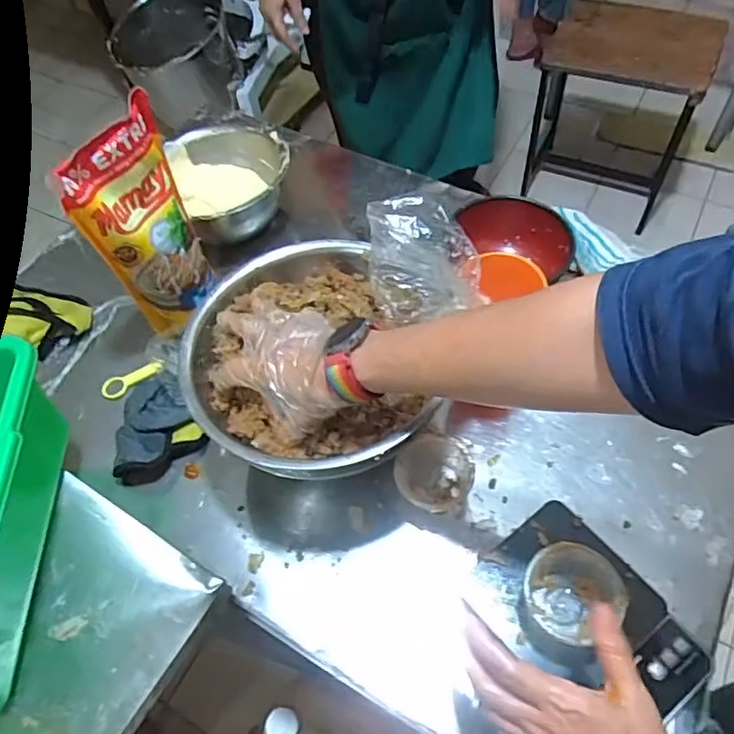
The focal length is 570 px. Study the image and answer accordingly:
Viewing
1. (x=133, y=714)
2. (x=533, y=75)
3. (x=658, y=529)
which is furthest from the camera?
(x=533, y=75)

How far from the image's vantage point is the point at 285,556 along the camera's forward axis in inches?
21.81

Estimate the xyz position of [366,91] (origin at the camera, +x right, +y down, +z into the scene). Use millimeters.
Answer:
(-1, -544, 1132)

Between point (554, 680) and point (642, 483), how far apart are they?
0.269 meters

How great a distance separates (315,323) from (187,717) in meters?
0.950

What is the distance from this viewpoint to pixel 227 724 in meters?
1.102

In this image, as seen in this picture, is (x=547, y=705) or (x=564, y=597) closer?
(x=547, y=705)

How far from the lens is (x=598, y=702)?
1.145 feet

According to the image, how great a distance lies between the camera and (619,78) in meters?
1.378

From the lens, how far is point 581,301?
316 mm

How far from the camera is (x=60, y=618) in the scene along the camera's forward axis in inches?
19.24

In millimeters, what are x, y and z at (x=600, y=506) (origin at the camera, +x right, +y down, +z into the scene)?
(226, 135, 555)

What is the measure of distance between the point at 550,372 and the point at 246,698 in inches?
42.68

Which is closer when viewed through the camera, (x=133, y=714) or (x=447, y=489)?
(x=133, y=714)

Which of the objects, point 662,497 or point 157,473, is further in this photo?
point 157,473

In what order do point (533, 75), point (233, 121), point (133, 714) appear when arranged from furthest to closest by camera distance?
point (533, 75) > point (233, 121) > point (133, 714)

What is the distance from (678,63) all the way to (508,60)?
993 millimetres

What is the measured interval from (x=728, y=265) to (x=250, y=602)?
46.1 cm

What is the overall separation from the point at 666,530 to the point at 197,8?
2145 millimetres

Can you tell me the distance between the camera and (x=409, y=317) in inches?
18.13

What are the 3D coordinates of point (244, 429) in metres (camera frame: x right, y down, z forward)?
(-0.106, 0.053, 0.494)

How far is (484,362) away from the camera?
1.154ft

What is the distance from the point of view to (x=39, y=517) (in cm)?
51.3
